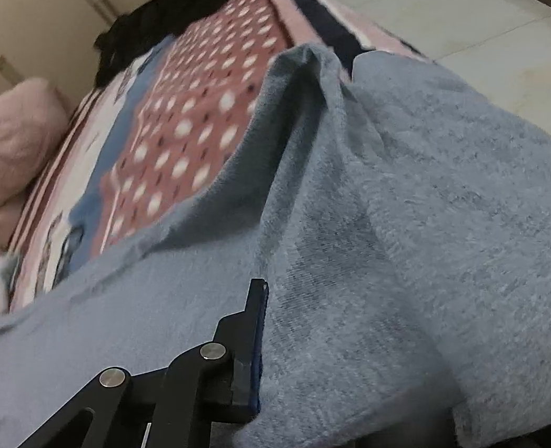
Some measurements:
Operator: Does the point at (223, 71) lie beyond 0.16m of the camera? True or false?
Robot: true
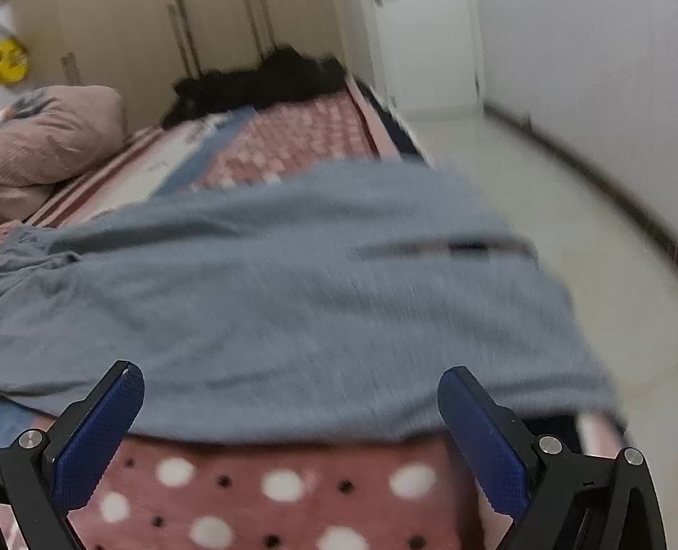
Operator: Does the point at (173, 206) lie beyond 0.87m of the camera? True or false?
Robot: false
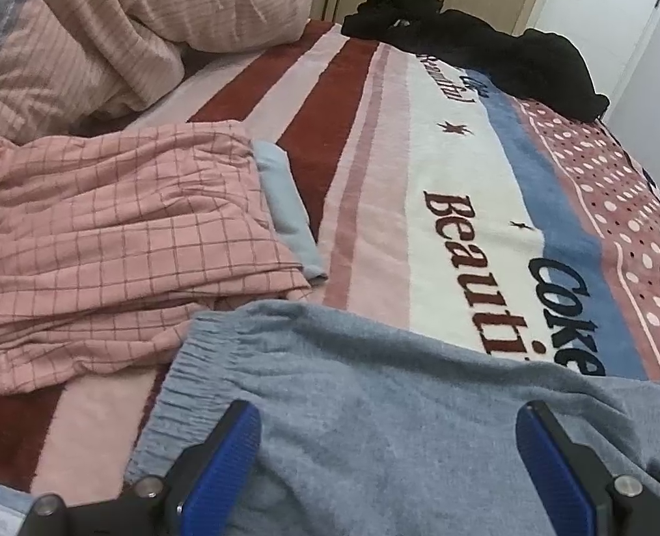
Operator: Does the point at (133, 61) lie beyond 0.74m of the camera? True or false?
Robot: false
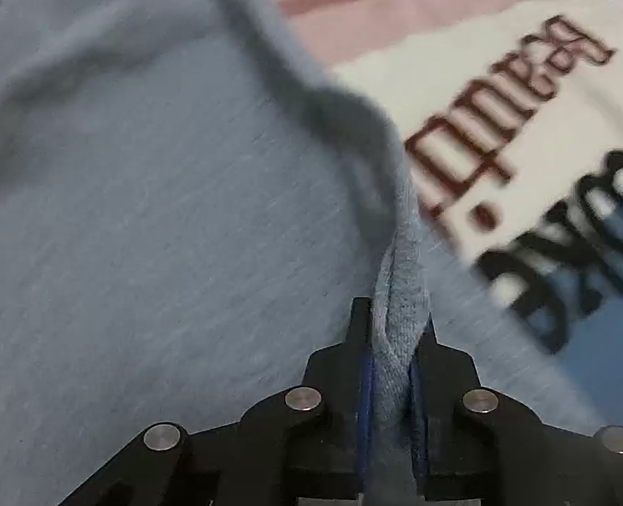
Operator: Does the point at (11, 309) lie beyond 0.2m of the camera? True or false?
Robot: false
